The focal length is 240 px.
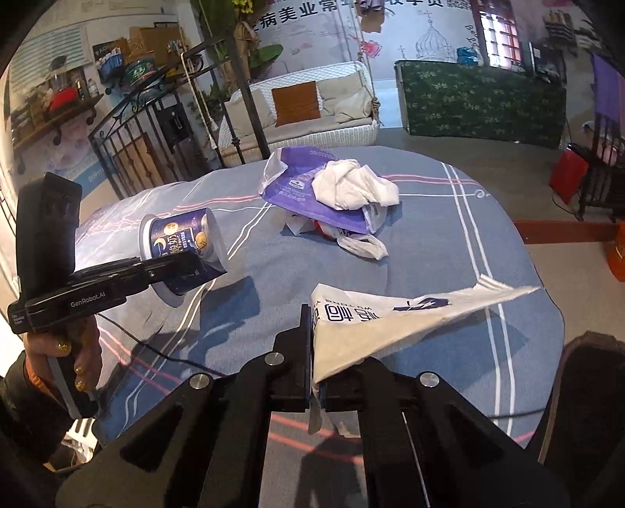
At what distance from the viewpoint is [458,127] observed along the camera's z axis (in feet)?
5.535

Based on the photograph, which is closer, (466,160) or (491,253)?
(491,253)

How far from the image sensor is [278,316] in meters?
0.215

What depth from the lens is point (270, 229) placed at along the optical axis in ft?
1.122

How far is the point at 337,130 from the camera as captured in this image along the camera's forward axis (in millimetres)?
1267

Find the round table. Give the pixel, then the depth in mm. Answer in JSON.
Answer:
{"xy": [449, 242], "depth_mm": 235}

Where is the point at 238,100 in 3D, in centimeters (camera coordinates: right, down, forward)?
(-60.5, -122.5, 157.8)

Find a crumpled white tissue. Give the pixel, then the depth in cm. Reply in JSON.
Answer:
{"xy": [352, 188], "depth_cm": 28.2}

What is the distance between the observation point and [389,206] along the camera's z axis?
0.311 metres

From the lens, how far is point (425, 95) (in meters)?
1.619

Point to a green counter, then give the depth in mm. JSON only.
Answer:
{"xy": [481, 106], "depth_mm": 1473}

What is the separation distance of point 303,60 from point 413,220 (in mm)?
2564

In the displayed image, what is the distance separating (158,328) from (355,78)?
1.836 metres

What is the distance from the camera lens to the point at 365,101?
1249 mm

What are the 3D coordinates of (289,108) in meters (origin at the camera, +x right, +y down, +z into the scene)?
(-0.194, -1.136, 1.640)

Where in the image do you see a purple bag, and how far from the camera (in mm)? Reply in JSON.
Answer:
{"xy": [309, 196], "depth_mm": 297}

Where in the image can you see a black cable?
(164, 356)

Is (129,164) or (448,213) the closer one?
(448,213)

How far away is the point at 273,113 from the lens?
1.713m

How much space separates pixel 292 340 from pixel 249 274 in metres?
0.198

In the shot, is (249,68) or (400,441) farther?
(249,68)

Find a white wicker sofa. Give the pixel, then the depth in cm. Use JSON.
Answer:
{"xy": [325, 138], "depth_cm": 130.7}

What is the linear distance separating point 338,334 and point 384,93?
2664 mm
